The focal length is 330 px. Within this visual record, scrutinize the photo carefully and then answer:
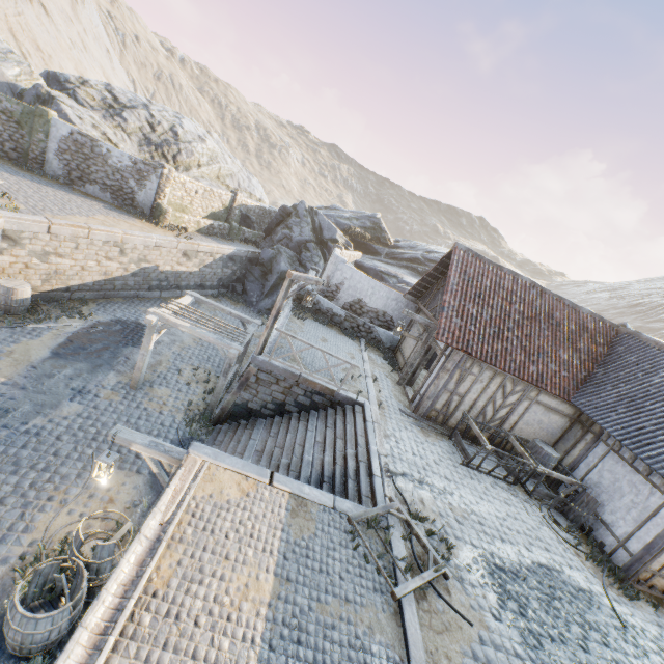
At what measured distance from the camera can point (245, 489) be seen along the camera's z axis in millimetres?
6184

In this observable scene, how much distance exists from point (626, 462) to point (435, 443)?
17.9 feet

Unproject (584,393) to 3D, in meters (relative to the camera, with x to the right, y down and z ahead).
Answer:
(8.72, 2.13, 11.46)

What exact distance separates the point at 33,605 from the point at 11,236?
12015mm

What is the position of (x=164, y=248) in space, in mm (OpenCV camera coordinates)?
(-8903, -4438, 17641)

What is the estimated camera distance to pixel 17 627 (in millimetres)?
5121

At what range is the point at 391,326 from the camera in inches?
685

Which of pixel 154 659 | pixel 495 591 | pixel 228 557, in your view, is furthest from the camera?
pixel 495 591

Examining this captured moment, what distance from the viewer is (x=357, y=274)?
17.0 metres

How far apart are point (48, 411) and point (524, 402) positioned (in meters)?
15.1

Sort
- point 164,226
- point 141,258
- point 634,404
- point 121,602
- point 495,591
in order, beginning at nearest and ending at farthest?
point 121,602 < point 495,591 < point 634,404 < point 141,258 < point 164,226

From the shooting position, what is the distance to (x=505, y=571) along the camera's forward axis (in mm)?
7234

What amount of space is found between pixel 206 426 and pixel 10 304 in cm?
850

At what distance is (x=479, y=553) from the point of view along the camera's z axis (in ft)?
24.1

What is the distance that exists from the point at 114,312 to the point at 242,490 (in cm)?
1317

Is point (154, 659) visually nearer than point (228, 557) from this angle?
Yes

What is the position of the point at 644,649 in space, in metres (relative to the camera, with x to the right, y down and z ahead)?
(6.59, 6.70, 7.00)

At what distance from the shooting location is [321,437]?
10.1 m

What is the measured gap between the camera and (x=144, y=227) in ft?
58.4

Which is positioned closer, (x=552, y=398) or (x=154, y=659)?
(x=154, y=659)

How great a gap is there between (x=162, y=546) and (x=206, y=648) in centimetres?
136

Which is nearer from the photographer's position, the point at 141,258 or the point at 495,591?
the point at 495,591

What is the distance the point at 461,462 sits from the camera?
10586 millimetres
